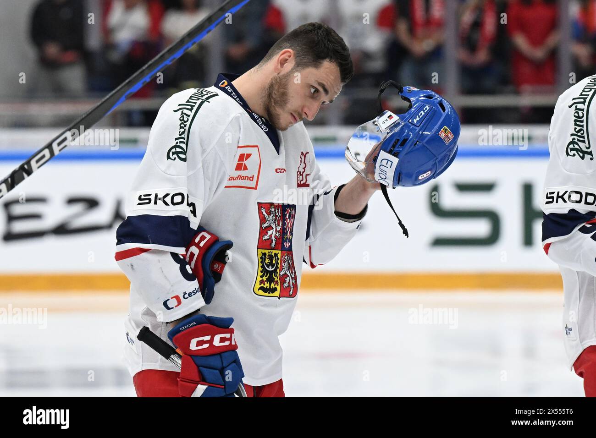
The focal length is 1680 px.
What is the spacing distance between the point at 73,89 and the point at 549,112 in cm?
385

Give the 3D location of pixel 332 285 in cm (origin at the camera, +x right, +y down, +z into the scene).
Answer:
(25, 48, 1213)

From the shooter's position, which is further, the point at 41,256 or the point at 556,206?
the point at 41,256

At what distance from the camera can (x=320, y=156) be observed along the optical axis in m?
12.5

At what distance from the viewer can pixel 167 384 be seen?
151 inches

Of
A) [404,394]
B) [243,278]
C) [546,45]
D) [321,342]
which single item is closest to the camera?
[243,278]

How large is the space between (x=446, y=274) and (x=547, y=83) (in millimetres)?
2451

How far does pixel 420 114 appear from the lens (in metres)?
4.02

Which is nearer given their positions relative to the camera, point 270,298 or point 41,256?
point 270,298

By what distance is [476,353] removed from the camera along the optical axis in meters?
9.05

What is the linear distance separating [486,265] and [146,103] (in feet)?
9.59

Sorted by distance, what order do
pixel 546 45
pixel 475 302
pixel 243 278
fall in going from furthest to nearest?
pixel 546 45 > pixel 475 302 > pixel 243 278

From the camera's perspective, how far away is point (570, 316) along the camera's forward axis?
4.21m

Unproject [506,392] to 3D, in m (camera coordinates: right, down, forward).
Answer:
(0.94, 0.78, 7.55)

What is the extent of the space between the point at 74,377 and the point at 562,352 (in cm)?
262

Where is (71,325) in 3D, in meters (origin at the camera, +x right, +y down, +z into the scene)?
(-1.43, 0.67, 10.55)

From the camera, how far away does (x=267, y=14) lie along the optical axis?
13664mm

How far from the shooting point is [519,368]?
333 inches

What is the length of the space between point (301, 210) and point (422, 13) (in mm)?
9552

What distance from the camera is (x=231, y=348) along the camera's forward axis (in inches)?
141

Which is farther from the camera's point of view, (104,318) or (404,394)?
(104,318)

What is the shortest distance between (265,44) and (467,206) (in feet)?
8.25

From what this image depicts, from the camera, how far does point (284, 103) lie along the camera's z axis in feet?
12.9
